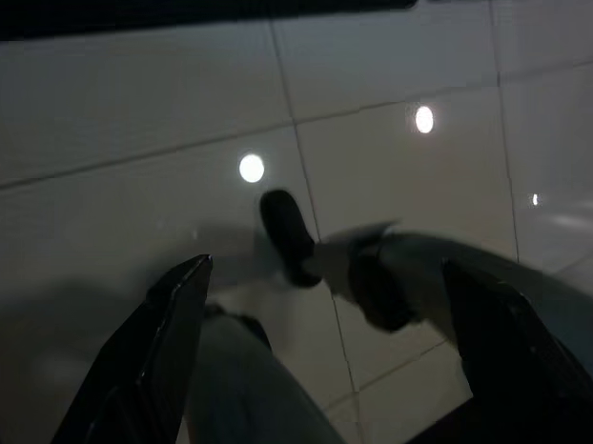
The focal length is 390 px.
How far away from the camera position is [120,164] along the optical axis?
0.563 metres

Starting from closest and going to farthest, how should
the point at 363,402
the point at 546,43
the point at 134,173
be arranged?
1. the point at 134,173
2. the point at 363,402
3. the point at 546,43

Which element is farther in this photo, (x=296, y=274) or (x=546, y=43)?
(x=546, y=43)

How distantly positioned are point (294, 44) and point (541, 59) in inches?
25.45

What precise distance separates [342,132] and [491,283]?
0.622 meters

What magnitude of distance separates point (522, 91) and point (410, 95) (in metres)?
0.332

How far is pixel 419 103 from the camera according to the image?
0.760m

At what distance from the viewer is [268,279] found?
643 mm

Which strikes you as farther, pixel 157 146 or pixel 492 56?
pixel 492 56

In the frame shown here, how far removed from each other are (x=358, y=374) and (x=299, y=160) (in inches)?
16.62

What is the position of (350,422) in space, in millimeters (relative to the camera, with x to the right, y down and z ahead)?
(100, 373, 717)

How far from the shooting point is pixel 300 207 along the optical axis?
661 millimetres

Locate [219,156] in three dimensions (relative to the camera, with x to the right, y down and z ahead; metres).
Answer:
(-0.119, -0.101, 0.606)

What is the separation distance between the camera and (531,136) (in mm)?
902

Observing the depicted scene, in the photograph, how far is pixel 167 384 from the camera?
0.078m

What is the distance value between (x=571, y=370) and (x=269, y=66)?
2.064 feet

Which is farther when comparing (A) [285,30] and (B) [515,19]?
(B) [515,19]

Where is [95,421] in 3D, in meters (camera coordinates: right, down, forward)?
(-0.032, 0.032, 0.062)

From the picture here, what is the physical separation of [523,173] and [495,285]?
3.122ft

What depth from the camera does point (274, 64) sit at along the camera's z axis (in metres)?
0.630

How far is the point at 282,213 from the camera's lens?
621 mm

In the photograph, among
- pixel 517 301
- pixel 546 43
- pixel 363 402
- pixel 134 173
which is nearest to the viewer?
pixel 517 301

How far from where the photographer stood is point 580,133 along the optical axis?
98.2 cm
